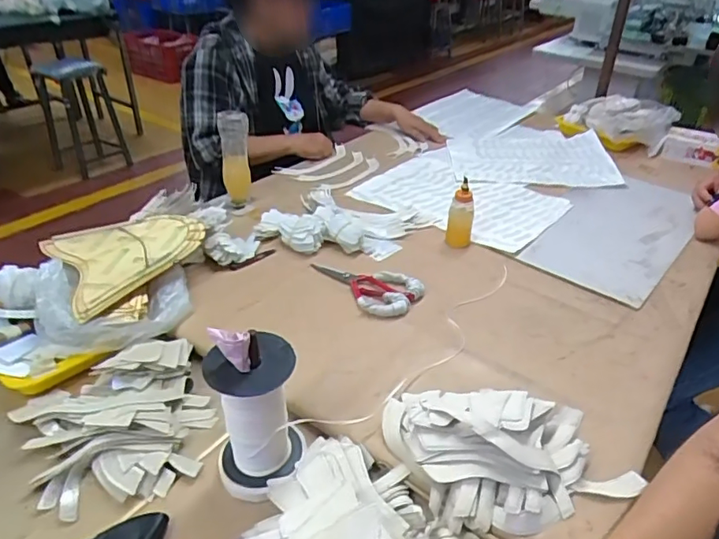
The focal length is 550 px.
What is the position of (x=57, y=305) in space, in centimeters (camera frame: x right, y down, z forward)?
(-42.9, 5.1, 80.8)

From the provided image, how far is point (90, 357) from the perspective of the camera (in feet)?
2.683

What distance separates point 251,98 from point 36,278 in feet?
2.305

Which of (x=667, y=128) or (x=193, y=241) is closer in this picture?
(x=193, y=241)

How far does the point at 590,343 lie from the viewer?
0.864 meters

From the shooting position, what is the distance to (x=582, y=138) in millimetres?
1529

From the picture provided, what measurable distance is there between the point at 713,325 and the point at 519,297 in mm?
644

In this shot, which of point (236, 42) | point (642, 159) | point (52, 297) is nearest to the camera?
point (52, 297)

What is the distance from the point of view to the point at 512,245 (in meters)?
1.100

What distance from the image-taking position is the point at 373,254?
106.7 cm

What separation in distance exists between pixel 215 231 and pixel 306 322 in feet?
0.868

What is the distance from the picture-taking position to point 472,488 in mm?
618

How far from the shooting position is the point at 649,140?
1479 mm

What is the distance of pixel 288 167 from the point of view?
4.549 ft

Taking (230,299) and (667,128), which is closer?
(230,299)

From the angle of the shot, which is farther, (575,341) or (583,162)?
(583,162)

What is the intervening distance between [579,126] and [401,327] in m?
1.043

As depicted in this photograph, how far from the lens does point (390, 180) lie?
1350 millimetres

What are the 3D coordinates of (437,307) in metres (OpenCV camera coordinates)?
(0.136, 0.065, 0.929)

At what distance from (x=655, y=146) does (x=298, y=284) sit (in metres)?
1.122

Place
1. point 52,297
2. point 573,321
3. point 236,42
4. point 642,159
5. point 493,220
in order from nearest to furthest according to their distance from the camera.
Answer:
point 52,297, point 573,321, point 493,220, point 236,42, point 642,159

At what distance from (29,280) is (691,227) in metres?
1.268

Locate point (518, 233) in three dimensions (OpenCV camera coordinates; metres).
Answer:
(0.338, -0.076, 1.139)
